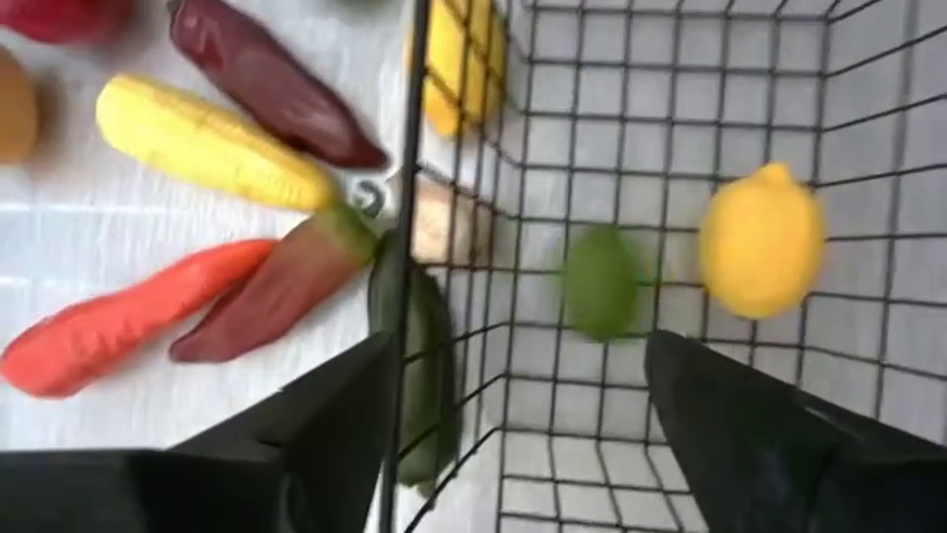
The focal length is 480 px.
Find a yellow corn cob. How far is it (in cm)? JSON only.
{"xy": [207, 144], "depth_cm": 23.6}
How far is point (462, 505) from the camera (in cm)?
25.8
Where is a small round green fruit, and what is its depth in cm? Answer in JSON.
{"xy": [601, 282], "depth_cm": 23.5}
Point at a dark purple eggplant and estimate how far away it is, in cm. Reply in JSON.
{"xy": [274, 82], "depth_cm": 23.7}
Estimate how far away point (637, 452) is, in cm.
25.4
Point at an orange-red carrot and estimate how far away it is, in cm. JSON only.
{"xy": [127, 320], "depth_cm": 24.3}
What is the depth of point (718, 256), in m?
0.202
